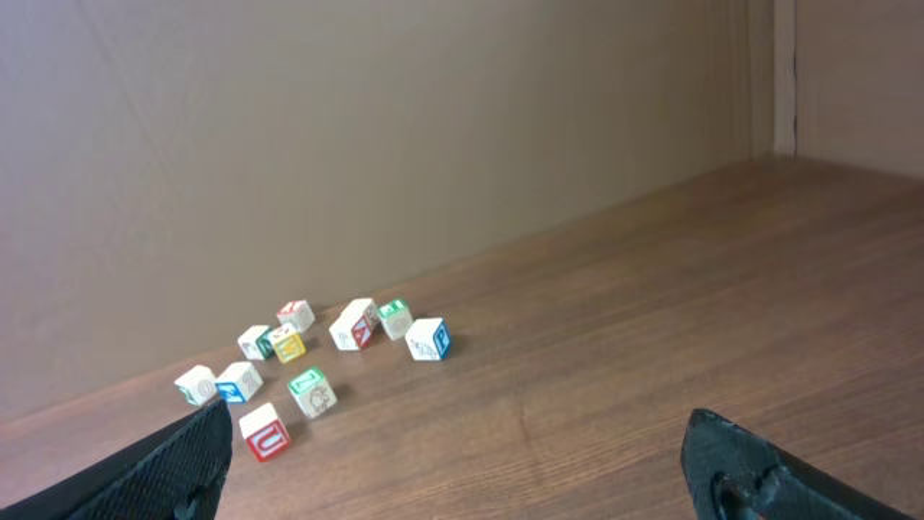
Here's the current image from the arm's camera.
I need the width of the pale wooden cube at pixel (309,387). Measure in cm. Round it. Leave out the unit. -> 3
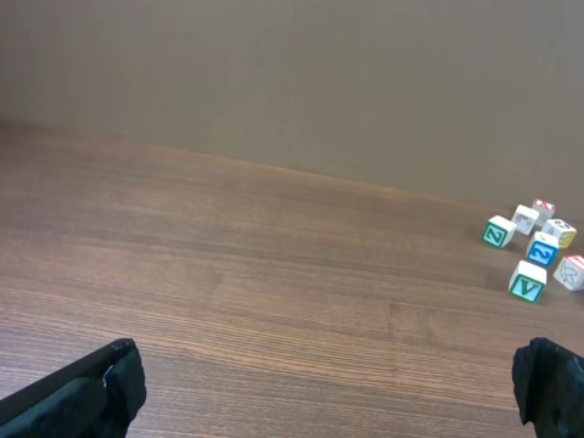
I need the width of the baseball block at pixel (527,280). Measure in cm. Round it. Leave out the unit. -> 3
